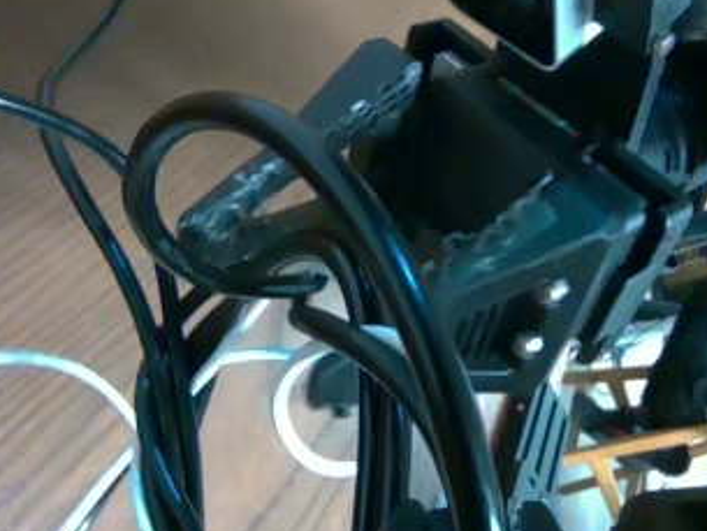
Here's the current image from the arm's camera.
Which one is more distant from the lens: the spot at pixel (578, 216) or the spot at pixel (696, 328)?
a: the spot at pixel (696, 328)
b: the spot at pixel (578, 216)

a: the spot at pixel (696, 328)

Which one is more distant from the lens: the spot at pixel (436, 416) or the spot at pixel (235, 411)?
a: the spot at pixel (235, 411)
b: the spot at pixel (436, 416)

a: the spot at pixel (235, 411)

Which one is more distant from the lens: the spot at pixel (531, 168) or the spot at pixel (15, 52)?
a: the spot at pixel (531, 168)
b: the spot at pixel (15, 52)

b: the spot at pixel (15, 52)

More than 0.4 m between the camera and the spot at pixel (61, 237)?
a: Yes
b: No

b: No

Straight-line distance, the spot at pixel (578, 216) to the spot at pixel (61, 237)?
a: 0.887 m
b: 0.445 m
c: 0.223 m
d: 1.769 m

c: 0.223 m

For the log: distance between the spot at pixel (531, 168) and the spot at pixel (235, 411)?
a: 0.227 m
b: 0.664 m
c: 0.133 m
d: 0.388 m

a: 0.227 m

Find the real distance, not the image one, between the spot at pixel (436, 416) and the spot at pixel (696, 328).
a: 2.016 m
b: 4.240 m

a: 2.016 m

